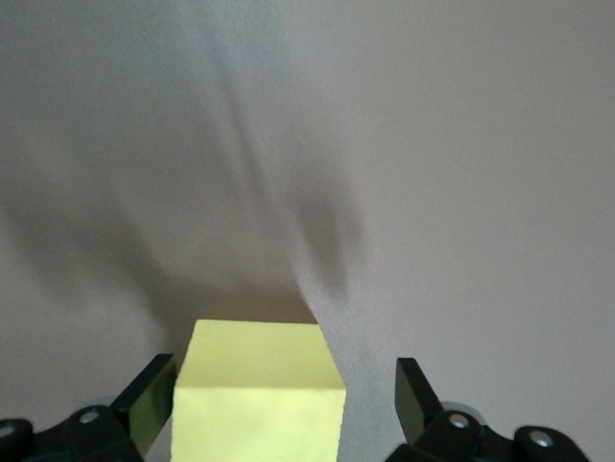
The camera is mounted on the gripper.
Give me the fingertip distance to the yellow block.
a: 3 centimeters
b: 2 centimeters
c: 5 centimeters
a
